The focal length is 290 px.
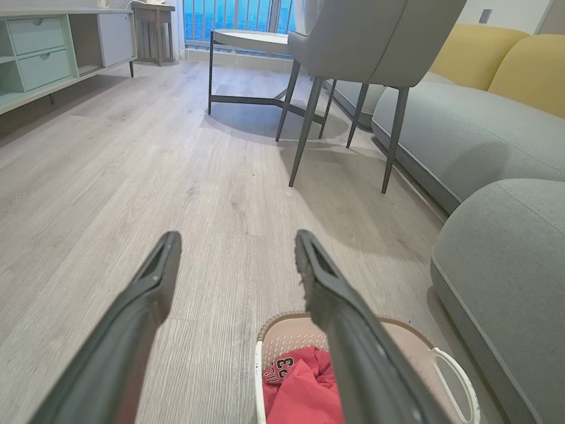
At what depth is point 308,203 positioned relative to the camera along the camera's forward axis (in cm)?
107.4

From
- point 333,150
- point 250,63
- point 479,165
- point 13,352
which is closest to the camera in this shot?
point 13,352

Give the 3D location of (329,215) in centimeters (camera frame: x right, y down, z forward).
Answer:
(16.2, 1.1, 103.1)

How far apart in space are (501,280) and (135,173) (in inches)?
44.37

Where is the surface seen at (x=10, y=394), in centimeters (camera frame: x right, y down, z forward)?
(-46.5, 31.8, 42.6)

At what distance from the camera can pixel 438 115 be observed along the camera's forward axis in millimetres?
1207

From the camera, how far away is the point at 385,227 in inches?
40.61

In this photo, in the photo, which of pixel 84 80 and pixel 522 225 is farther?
pixel 84 80

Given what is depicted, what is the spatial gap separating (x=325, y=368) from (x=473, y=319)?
0.996 ft

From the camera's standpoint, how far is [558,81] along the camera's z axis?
1.40 meters

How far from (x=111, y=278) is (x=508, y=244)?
2.733ft

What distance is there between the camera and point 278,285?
0.73 meters

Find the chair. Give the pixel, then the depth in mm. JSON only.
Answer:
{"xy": [370, 35], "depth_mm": 870}

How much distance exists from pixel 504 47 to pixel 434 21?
123.0cm

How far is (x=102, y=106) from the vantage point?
5.305ft

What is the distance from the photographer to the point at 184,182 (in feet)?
3.47

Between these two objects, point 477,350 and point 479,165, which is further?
point 479,165

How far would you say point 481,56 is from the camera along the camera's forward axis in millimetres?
1779
